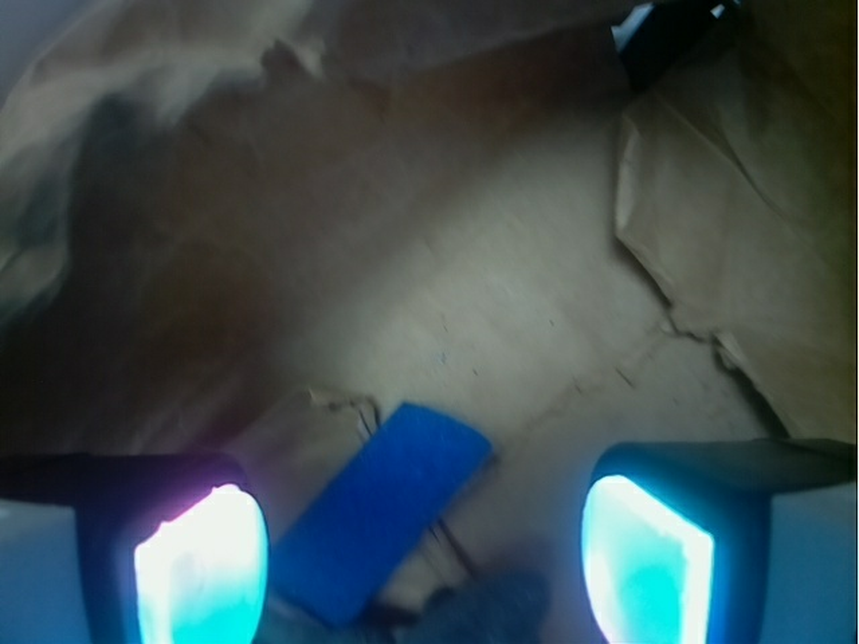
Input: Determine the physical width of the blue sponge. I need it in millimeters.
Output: 29 mm.
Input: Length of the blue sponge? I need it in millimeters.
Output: 69 mm.
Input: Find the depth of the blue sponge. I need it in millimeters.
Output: 123 mm.
